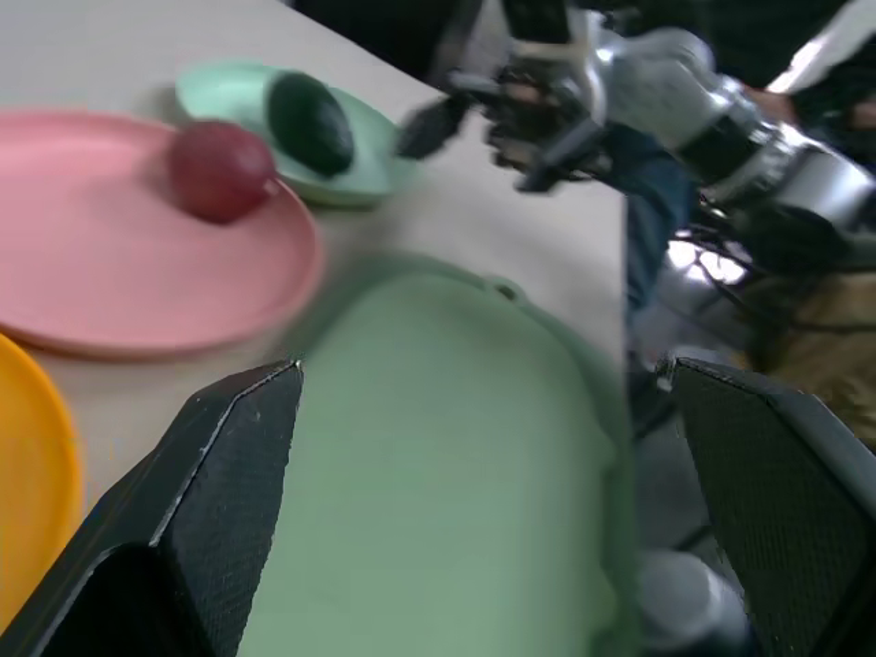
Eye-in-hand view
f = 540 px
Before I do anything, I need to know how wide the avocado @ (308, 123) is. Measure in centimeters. It measures about 5.4 centimeters.
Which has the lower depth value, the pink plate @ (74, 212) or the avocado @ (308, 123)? Closer: the pink plate
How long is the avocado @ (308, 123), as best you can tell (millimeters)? close to 79 millimeters
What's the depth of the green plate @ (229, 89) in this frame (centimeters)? Somewhere near 42.9 centimeters.
